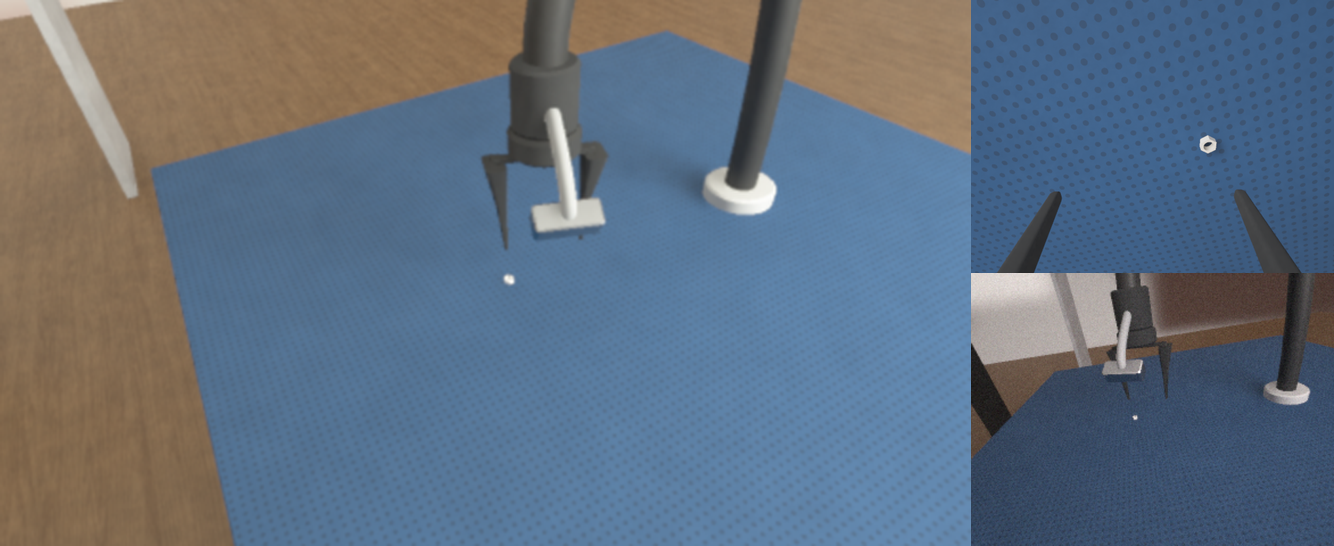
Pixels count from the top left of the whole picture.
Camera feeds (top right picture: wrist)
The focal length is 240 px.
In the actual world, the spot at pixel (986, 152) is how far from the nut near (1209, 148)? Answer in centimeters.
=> About 15.3 cm apart.
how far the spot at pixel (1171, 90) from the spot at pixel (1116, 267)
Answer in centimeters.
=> The distance is about 18.8 cm.
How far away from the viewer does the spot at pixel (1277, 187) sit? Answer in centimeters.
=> I'd say 18.3 cm.
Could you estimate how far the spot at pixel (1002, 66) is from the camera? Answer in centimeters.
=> Approximately 13.4 cm.
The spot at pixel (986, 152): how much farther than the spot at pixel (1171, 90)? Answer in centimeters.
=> Depth difference is 2.2 cm.
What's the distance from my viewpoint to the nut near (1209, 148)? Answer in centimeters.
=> I'd say 16.1 cm.
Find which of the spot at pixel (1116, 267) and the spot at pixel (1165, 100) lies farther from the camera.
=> Farther: the spot at pixel (1116, 267)
